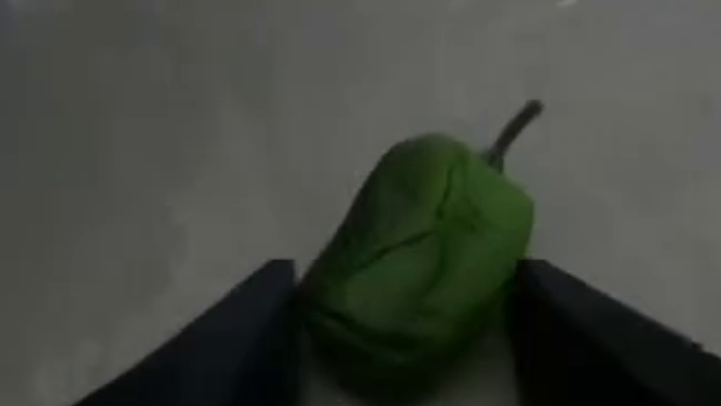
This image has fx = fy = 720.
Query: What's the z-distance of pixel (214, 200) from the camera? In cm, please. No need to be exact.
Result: 12 centimetres
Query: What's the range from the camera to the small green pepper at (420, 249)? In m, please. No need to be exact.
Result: 0.10 metres
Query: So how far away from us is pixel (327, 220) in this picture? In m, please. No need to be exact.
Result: 0.12 metres
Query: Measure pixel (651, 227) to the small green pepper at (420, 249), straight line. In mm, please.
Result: 45 millimetres
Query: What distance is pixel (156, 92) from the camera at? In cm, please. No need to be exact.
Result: 13 centimetres
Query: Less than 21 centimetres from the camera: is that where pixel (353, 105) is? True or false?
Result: True
